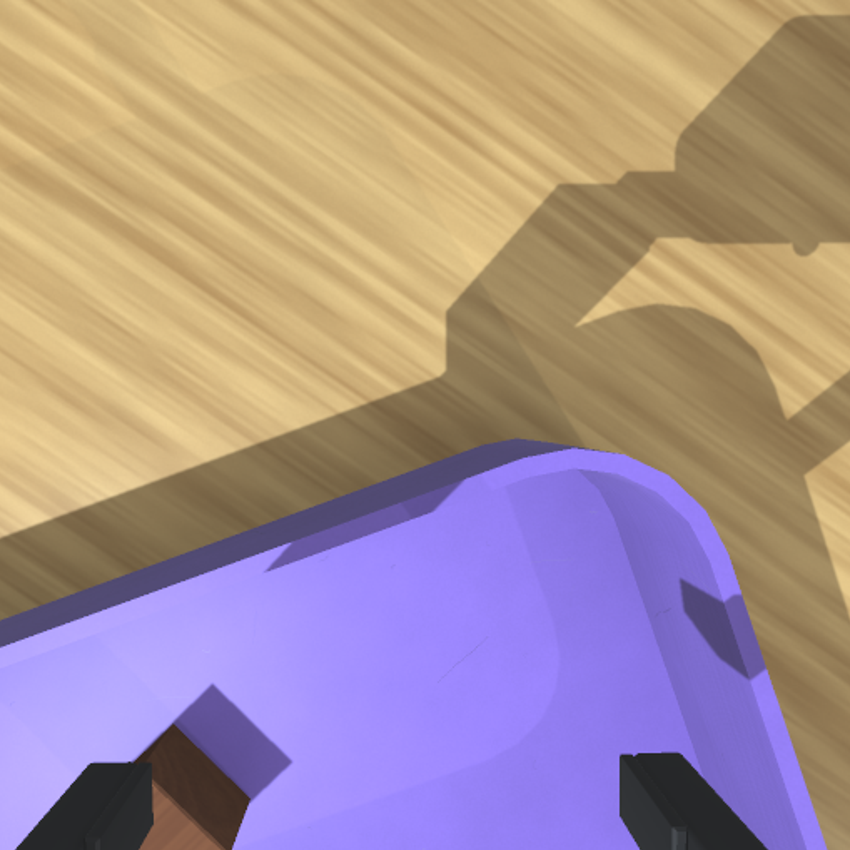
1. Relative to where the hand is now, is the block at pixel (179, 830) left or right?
left
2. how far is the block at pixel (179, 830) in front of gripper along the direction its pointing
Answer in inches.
about 2.3 in
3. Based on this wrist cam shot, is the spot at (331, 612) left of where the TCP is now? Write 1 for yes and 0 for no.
1
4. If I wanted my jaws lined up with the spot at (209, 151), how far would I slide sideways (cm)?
left: 5.2 cm
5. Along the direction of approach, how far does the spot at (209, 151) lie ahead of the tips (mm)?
about 87 mm
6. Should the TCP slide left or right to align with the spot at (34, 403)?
left
